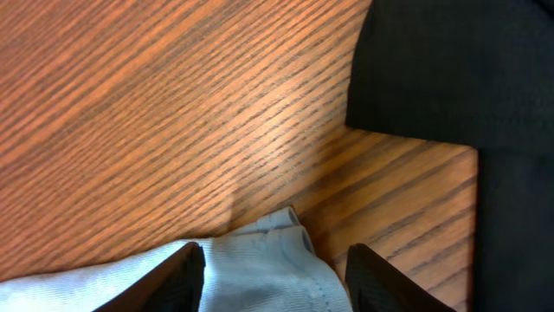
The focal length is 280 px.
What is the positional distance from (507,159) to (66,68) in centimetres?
19.4

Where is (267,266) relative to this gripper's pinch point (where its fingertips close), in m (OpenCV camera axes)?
(-0.003, 0.012, 0.022)

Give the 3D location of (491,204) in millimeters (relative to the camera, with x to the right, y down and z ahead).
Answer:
(81, 18, 104)

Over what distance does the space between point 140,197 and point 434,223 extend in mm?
128

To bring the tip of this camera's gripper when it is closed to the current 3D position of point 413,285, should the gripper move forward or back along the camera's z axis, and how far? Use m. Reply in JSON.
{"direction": "back", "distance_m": 0.031}

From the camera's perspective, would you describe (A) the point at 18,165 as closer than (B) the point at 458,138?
No

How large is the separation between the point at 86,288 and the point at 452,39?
18.8cm

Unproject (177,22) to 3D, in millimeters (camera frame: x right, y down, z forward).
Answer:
(-43, -59, 125)

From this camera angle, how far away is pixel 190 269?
8.3 cm

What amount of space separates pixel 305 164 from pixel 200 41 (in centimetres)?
7.1

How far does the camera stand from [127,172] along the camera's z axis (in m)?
0.132

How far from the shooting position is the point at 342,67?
0.375 ft

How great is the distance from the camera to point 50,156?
0.454 feet

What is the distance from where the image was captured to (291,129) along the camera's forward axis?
0.119 metres

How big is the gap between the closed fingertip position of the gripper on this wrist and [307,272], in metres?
0.027

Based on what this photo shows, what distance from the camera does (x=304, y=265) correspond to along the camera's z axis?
114 millimetres

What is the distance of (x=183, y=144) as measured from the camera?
0.127m

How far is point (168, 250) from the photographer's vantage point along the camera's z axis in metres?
0.127

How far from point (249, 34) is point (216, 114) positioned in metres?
0.037

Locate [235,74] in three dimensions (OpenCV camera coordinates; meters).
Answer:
(-0.017, -0.035, 0.122)

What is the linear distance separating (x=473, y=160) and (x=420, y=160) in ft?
0.064

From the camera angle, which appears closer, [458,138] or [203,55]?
[458,138]

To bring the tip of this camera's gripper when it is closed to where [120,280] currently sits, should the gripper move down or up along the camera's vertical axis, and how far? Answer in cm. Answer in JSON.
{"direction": "down", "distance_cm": 2.3}

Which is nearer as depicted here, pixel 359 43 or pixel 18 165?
pixel 359 43

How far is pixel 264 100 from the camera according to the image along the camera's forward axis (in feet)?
0.394
